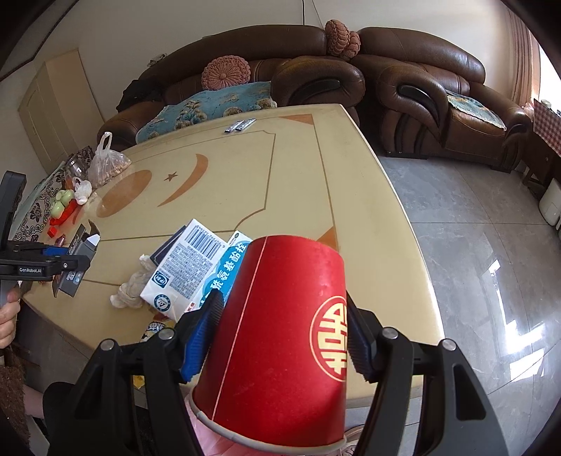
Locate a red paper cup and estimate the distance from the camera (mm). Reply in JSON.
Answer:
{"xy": [277, 337], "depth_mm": 70}

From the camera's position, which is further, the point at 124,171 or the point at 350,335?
the point at 124,171

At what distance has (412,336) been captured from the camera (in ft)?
0.585

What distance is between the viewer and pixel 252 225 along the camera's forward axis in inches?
12.38

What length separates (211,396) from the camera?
0.199 ft

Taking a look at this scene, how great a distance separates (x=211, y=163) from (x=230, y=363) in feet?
1.546

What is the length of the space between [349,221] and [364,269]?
3.09 inches

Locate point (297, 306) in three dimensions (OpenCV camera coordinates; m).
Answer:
(0.007, 0.026, 0.077)

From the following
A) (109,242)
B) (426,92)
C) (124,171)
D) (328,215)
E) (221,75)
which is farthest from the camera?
(221,75)

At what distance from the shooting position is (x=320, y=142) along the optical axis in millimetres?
448

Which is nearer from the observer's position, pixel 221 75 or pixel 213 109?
pixel 213 109

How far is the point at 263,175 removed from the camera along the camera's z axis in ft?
1.288

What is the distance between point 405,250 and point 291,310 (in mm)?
235

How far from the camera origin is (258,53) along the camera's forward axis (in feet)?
3.851

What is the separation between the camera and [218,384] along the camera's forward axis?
0.063 meters

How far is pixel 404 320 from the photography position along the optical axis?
192 mm

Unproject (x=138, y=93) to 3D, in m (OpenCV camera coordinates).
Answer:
(-1.144, -1.178, 1.198)

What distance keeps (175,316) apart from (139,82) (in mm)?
2083
